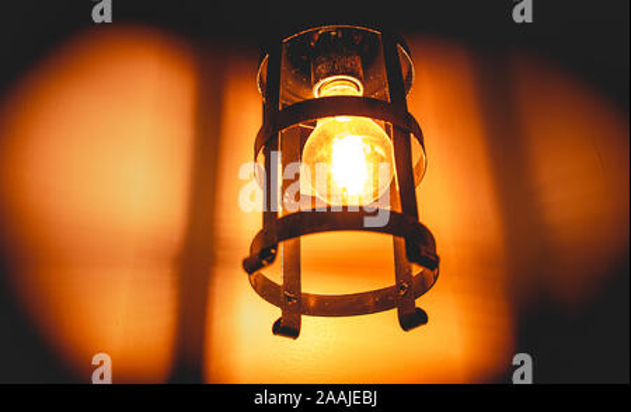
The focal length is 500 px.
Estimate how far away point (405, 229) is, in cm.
27.6
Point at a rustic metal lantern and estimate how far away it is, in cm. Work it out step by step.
Pixel: (310, 135)
Opposite edges: (335, 25), (347, 314)
Size in the image = sqrt((347 - 335)^2 + (314 - 25)^2) = 289 px
True size: about 19.2 cm
Distance = focal length * true size / size in the image = 500 * 19.2 / 289 = 33.2 cm
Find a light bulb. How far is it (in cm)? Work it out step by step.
Pixel: (347, 153)
Opposite edges: (335, 76), (355, 203)
Size in the image = sqrt((355 - 335)^2 + (203 - 76)^2) = 129 px
True size: about 8.5 cm
Distance = focal length * true size / size in the image = 500 * 8.5 / 129 = 32.9 cm
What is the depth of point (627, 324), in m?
0.412
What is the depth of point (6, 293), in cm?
38.7
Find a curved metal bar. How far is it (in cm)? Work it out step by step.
Pixel: (342, 223)
Opposite edges: (254, 237), (431, 233)
Size in the image = sqrt((431 - 254)^2 + (237 - 233)^2) = 177 px
True size: about 9.8 cm
Distance = focal length * true size / size in the image = 500 * 9.8 / 177 = 27.7 cm
